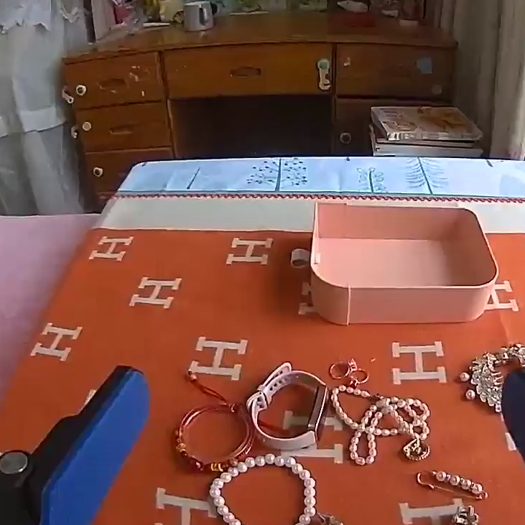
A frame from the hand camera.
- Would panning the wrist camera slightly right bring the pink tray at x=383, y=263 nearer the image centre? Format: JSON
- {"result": "yes"}
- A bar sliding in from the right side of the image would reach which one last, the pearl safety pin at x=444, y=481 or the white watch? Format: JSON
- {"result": "the white watch"}
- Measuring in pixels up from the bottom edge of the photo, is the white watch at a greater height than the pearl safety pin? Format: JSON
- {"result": "yes"}
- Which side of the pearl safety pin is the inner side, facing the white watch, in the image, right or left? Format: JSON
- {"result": "left"}
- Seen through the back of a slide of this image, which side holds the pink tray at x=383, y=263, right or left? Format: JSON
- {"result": "left"}
